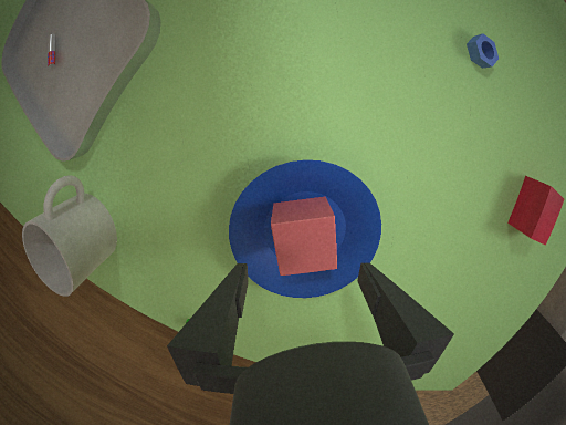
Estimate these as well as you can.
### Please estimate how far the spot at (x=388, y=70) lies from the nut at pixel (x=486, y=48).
0.134 metres

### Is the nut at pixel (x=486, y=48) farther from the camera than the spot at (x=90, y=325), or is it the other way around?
the spot at (x=90, y=325)

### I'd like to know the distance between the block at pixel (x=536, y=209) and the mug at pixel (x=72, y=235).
0.521 metres

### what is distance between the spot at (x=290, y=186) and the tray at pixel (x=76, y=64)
0.281 metres

